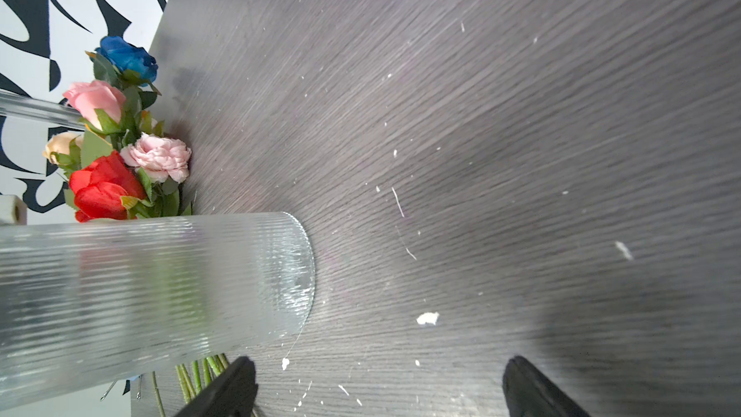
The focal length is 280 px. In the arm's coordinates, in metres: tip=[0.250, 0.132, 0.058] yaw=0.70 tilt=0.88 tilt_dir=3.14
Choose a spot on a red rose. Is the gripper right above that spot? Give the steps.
Red rose: pixel (106, 180)
Going straight down, the gripper lands at: (450, 331)
Gap right in the picture ≈ -0.348 m
Gap up in the picture ≈ 0.092 m
Picture right, in the arm's axes = (cos(yaw), sin(yaw)) = (cos(0.70), sin(0.70)) = (0.765, 0.644)
Picture up, in the arm's axes = (-sin(yaw), cos(yaw)) = (-0.644, 0.765)
Move = gap right × picture right + gap up × picture up = -0.348 × (0.765, 0.644) + 0.092 × (-0.644, 0.765) = (-0.325, -0.154) m
Goal = tip + move = (0.250, 0.132) + (-0.325, -0.154) = (-0.075, -0.022) m
Distance to move = √((-0.325)² + (-0.154)²) = 0.360 m
Lined up (within 0.02 m)? 0.360 ≥ 0.02, so no
